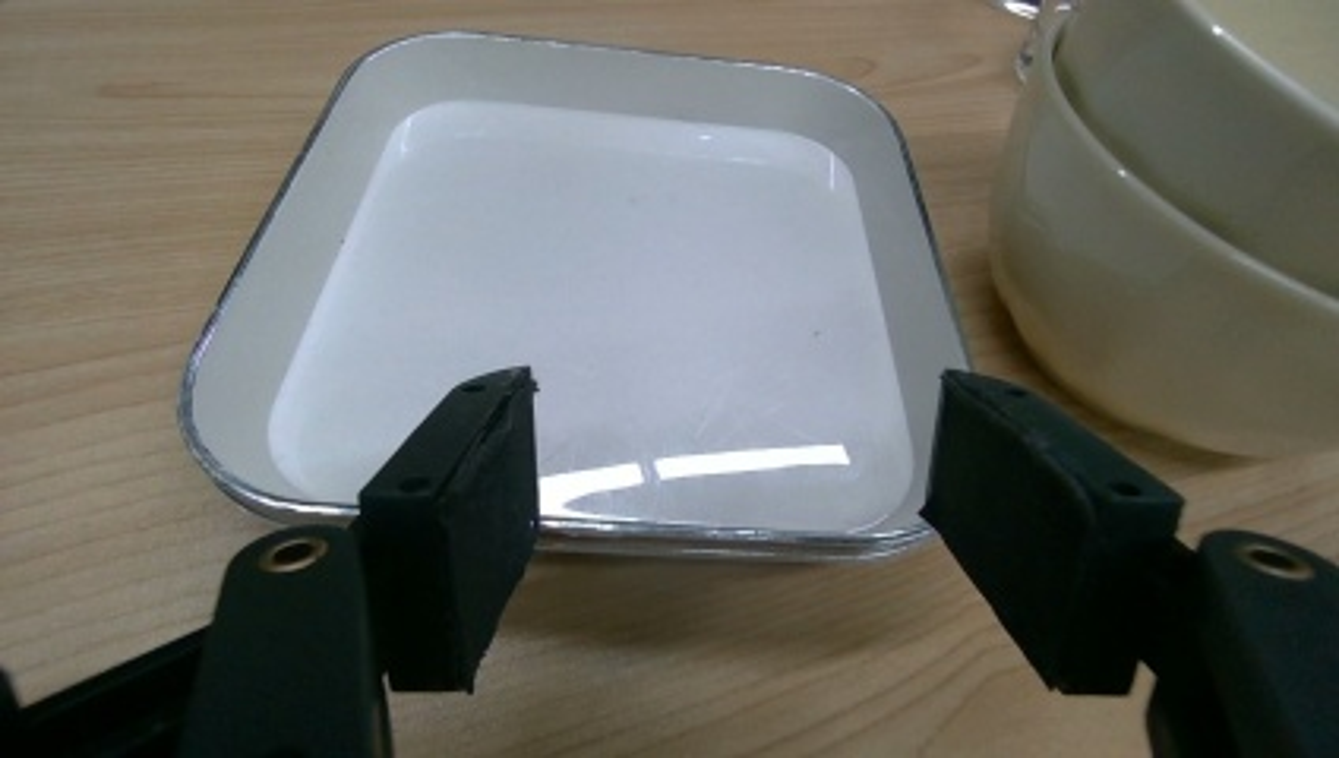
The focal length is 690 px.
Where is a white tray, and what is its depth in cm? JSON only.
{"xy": [626, 219], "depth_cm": 18.6}
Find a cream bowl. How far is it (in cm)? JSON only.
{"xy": [1170, 326], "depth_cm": 12.9}
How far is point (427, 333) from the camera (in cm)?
15.7
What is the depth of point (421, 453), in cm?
7.5
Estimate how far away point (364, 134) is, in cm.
18.2
